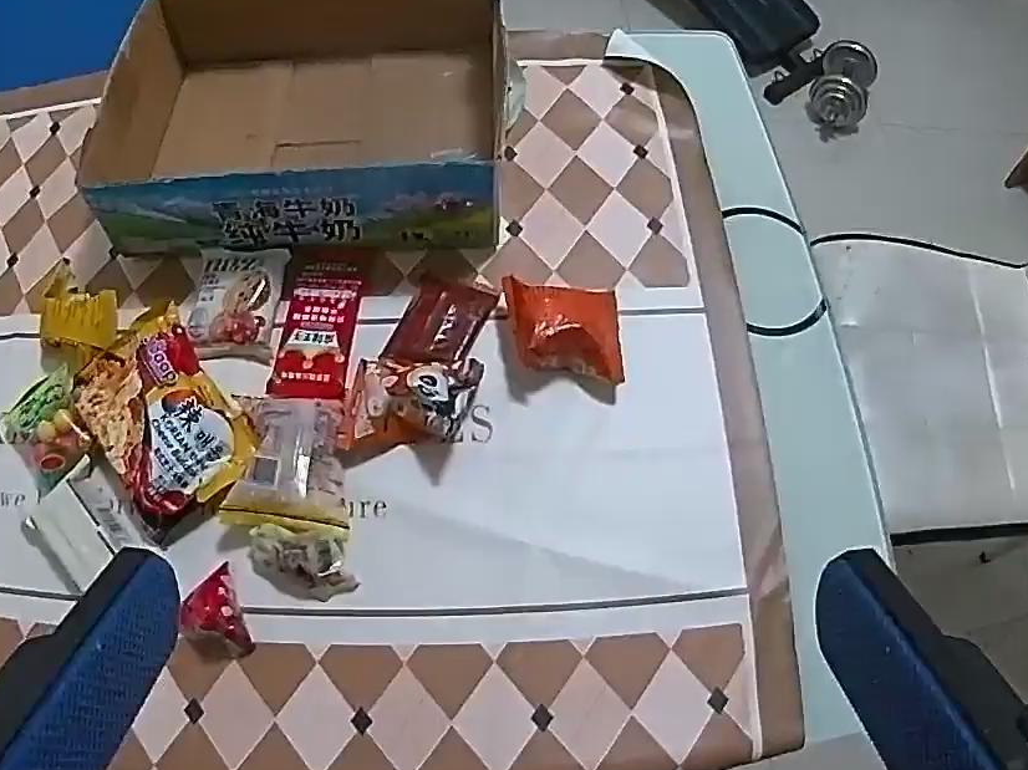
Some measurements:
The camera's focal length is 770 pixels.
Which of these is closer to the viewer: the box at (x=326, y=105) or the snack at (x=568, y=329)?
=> the snack
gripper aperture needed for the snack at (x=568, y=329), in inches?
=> 3.2 in
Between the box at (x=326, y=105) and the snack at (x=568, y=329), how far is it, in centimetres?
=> 32.4 cm
